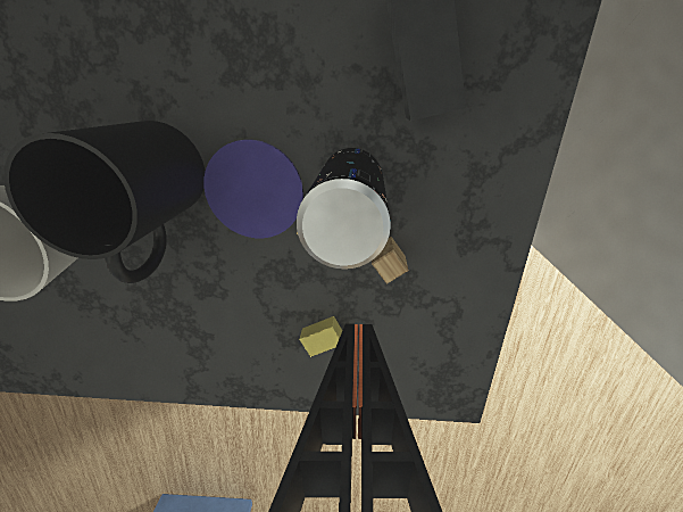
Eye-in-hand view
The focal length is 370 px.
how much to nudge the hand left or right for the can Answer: 7 mm to the left
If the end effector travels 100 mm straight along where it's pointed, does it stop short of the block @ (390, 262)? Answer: Yes
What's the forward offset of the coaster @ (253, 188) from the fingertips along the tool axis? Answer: 207 mm
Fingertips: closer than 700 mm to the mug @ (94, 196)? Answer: Yes
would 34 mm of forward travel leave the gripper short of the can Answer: Yes
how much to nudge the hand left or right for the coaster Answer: 94 mm to the left
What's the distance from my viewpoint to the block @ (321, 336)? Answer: 376 mm
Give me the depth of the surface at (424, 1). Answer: 239 mm
